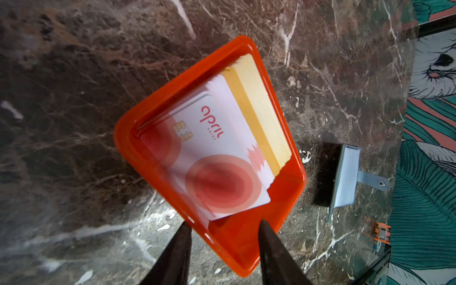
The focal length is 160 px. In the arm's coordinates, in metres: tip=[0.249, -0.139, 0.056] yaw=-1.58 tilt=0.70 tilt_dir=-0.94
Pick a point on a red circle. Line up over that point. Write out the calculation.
Red circle: at (222, 181)
Going straight down, the gripper lands at: (205, 214)
Error right in the picture ≈ 0.010 m
Error up in the picture ≈ 0.021 m
Picture right, in the arm's axes = (cos(yaw), sin(yaw)) = (cos(-1.58), sin(-1.58)) = (-0.009, -1.000)
Picture up, in the arm's axes = (-sin(yaw), cos(yaw)) = (1.000, -0.009)
Move = error right × picture right + error up × picture up = 0.010 × (-0.009, -1.000) + 0.021 × (1.000, -0.009) = (0.021, -0.010) m
Goal = tip + move = (0.249, -0.139) + (0.021, -0.010) = (0.270, -0.149) m
Length of the move = √(0.021² + (-0.010)²) = 0.023 m
Lined up before the move (within 0.02 m)? 0.023 ≥ 0.02, so no
